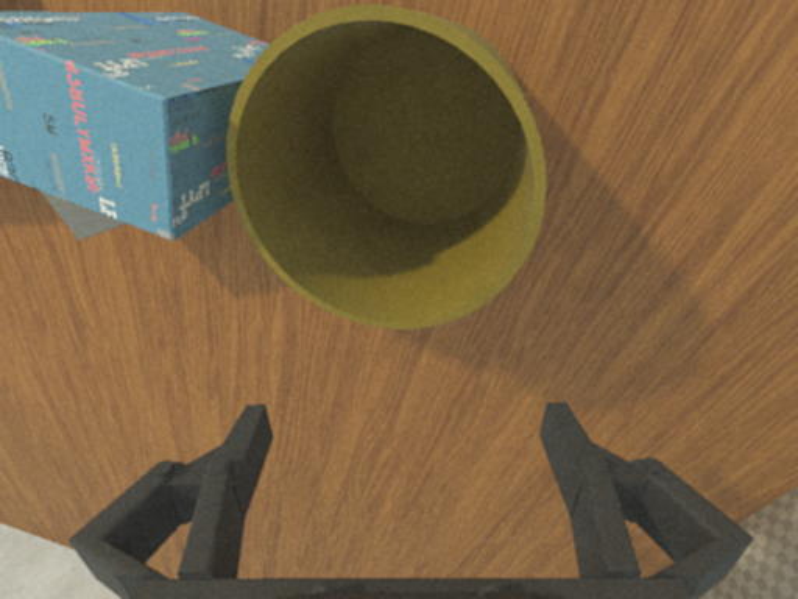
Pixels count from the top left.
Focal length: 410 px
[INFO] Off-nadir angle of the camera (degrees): 37
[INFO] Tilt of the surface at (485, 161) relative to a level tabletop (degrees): 0
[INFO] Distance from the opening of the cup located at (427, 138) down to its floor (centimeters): 7.9
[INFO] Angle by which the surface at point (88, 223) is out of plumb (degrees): 90
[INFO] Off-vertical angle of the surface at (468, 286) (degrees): 2
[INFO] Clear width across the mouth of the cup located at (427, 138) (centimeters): 8.9
